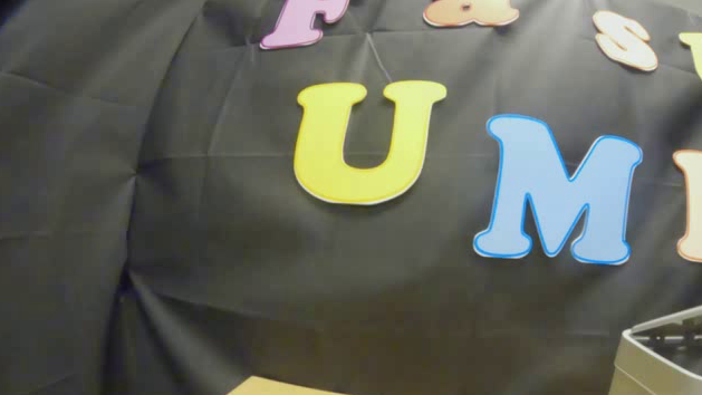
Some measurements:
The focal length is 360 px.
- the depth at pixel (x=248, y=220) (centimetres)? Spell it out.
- Eighty-six centimetres.
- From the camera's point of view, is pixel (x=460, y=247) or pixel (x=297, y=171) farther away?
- Pixel (x=297, y=171).
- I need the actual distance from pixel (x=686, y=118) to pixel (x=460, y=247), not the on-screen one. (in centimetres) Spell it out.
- Eighty-three centimetres.
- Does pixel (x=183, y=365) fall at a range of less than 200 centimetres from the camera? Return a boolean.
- True
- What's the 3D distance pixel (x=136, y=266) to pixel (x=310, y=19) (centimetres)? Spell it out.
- Ninety-five centimetres.
